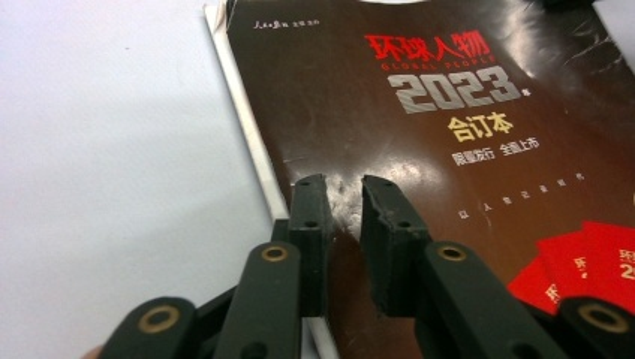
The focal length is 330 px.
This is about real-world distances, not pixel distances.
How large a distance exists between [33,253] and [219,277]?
53 mm

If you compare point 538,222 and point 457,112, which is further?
point 457,112

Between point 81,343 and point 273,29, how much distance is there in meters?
0.140

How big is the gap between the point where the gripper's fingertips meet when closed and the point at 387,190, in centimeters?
2.3

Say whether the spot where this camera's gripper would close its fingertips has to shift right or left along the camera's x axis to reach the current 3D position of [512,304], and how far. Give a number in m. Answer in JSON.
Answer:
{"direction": "right", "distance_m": 0.023}

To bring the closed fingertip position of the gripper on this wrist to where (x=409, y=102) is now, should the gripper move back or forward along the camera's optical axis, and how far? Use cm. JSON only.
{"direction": "forward", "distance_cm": 4.1}

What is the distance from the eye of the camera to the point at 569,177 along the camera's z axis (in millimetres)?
155

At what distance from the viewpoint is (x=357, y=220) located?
104mm

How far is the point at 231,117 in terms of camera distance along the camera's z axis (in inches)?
4.92

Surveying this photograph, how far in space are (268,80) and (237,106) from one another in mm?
20

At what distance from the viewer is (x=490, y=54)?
189 millimetres

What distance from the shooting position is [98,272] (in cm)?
9.5

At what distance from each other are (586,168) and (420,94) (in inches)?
3.63

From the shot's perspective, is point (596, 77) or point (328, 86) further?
point (596, 77)

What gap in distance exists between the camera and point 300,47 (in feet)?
0.499

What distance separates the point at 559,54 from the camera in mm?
207

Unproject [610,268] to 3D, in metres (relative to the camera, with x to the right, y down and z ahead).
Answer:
(0.112, 0.034, 0.123)

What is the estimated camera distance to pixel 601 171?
163 mm

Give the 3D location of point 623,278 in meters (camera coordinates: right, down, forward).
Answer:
(0.115, 0.037, 0.122)

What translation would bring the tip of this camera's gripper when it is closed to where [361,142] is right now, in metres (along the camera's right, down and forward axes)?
(0.008, -0.022, 0.014)

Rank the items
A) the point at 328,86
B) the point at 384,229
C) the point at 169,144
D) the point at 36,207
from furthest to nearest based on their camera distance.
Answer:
the point at 328,86, the point at 169,144, the point at 36,207, the point at 384,229

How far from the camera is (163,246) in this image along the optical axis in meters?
0.103

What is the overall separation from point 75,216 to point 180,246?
3.3 cm

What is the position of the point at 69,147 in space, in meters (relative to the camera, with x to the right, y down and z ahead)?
(-0.085, -0.011, 0.111)

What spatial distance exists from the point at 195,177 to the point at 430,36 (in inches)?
5.95

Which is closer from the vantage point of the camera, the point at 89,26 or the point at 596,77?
the point at 89,26

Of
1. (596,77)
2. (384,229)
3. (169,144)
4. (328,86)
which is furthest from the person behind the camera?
(596,77)
